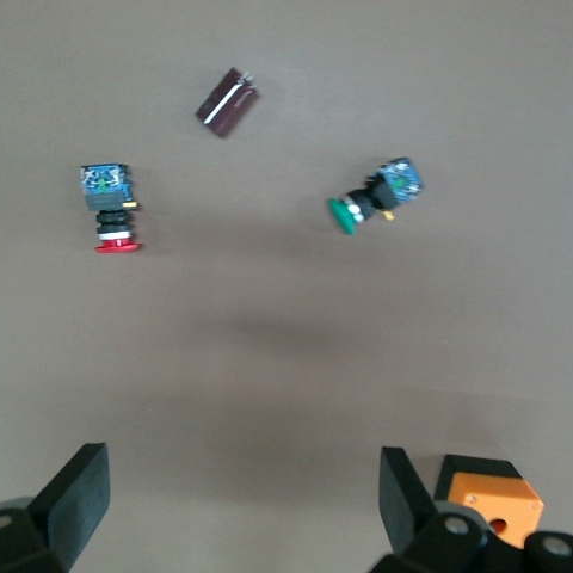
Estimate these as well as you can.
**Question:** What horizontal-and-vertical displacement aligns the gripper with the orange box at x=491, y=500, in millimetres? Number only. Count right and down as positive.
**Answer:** (221, 179)

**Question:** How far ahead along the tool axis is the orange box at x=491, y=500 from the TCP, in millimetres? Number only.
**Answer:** 262

